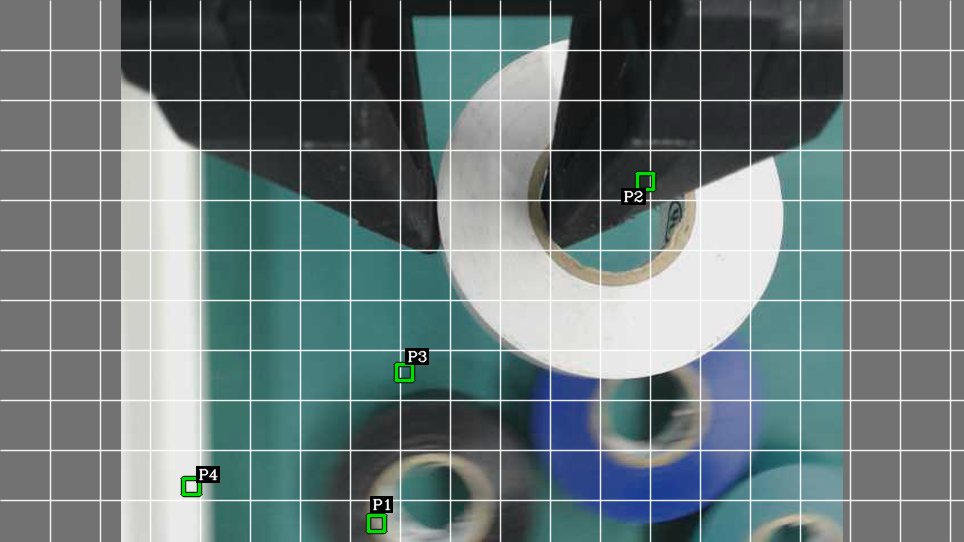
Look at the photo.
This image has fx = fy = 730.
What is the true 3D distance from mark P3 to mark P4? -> about 7.5 centimetres
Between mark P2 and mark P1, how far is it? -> about 17.2 centimetres
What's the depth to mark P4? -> about 21.0 centimetres
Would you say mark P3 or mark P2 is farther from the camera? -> mark P3
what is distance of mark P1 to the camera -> about 23.5 centimetres
